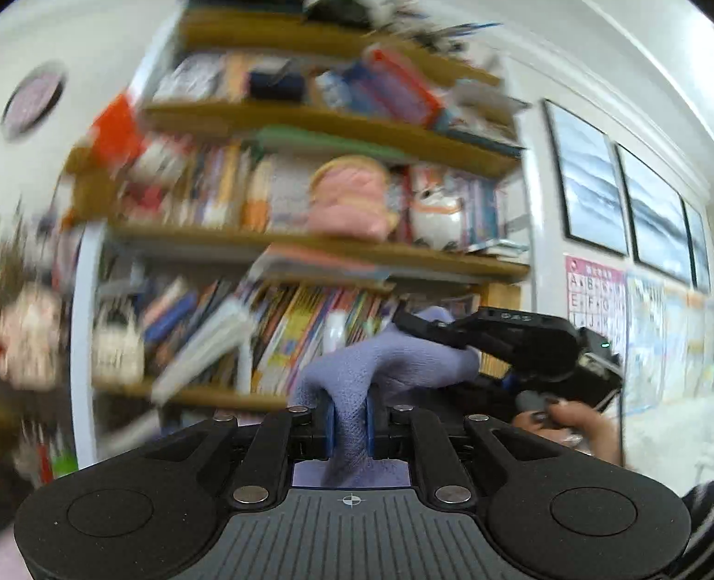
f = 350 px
Operator: From where this photo was taken, how far away is the surface at 412,266?
Robot: Approximately 0.672 m
Operator: What's the range from the camera to the surface at 251,32?
Robot: Approximately 0.673 m
Operator: Need the closer of the surface at 137,353 and the surface at 530,269 to the camera.
Robot: The surface at 137,353
